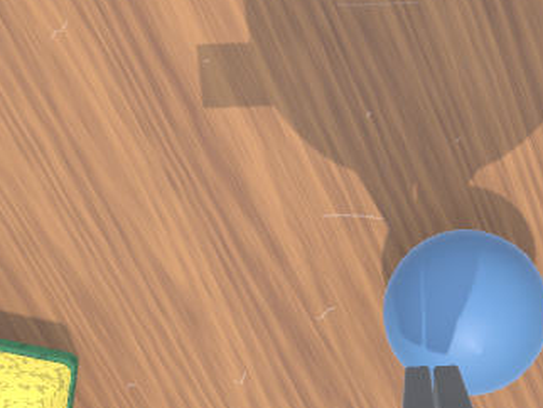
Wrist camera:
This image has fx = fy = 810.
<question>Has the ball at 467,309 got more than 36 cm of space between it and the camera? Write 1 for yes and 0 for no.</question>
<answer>0</answer>
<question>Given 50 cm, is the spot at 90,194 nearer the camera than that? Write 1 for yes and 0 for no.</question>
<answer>1</answer>
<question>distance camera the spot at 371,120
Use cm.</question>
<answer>It's roughly 21.5 cm from the lens.</answer>
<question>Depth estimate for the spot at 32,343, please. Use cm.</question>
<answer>The camera is 24.3 cm from the spot at 32,343.</answer>
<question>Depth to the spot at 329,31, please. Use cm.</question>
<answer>About 20.9 cm.</answer>
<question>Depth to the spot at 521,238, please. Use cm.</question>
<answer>Estimated at 22.0 cm.</answer>
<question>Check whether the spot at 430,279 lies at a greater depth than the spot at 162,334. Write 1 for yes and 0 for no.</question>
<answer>0</answer>
